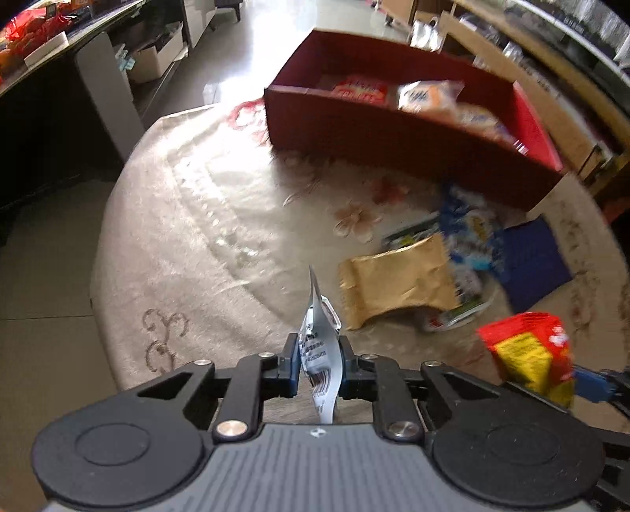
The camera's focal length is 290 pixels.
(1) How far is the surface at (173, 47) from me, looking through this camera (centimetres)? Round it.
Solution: 60
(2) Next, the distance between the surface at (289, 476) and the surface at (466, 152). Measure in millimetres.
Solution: 255
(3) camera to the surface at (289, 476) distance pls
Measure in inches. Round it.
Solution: 2
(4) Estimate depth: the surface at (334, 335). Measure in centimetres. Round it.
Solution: 12
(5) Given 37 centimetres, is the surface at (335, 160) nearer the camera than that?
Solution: Yes.
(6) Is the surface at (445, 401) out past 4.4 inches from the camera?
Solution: No.
